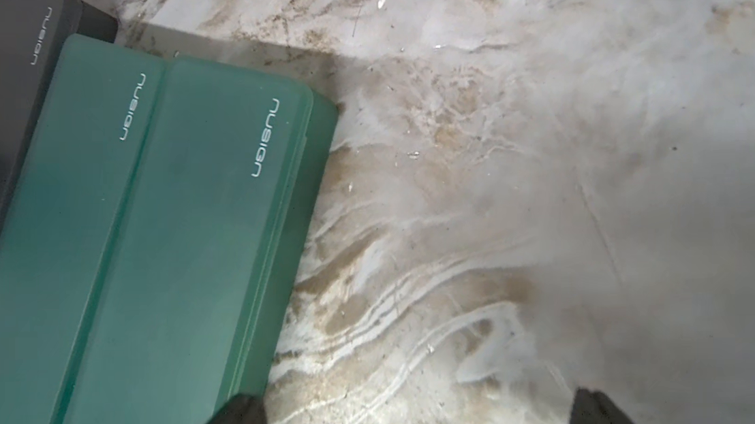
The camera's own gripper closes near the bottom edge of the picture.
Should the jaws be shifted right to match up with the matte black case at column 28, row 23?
No.
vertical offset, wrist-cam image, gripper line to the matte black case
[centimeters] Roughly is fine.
Up by 4 centimetres.
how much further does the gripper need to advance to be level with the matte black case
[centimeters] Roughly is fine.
16 centimetres.
